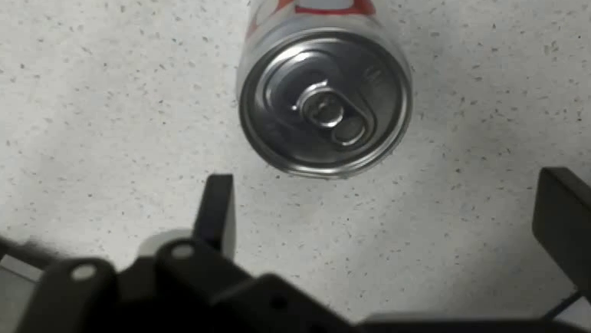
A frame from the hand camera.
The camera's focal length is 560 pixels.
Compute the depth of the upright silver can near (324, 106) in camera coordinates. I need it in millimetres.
171 mm
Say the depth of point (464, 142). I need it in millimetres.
306 mm
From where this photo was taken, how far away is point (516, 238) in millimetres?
349 mm
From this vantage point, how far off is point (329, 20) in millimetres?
161 mm
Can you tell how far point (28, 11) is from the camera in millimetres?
260 mm
